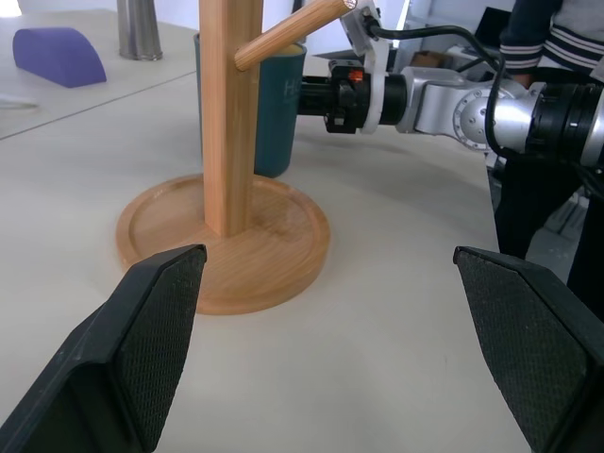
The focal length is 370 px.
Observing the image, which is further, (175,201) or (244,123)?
(175,201)

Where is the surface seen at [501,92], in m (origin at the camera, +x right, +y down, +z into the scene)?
(0.159, -0.108, 0.293)

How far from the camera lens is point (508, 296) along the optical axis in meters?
0.08

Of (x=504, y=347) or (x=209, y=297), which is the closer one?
(x=504, y=347)

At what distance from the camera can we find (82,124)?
1.124ft

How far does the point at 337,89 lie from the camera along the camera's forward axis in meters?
0.32

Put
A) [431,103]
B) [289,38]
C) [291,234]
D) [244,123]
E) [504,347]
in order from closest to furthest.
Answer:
[504,347], [289,38], [244,123], [291,234], [431,103]

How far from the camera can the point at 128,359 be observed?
61 mm

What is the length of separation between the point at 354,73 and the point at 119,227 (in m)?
0.23

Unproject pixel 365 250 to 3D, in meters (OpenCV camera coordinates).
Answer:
(0.044, 0.016, 0.258)

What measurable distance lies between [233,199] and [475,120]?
0.22m

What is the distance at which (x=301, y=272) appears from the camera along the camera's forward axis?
0.21 metres

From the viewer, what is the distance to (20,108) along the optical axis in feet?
1.14

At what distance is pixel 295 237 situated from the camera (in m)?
0.23

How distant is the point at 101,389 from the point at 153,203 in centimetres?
20.0

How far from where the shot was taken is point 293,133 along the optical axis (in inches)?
11.98

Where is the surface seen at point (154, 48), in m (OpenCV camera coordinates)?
(-0.214, -0.261, 0.535)

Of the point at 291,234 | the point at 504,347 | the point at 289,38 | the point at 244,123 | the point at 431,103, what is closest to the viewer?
the point at 504,347

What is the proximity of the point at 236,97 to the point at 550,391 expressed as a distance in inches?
6.28

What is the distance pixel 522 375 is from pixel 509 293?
0.65 inches

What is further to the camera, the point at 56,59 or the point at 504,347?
the point at 56,59

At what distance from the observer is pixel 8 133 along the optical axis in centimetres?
30.9

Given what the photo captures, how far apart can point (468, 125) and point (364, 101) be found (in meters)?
0.09
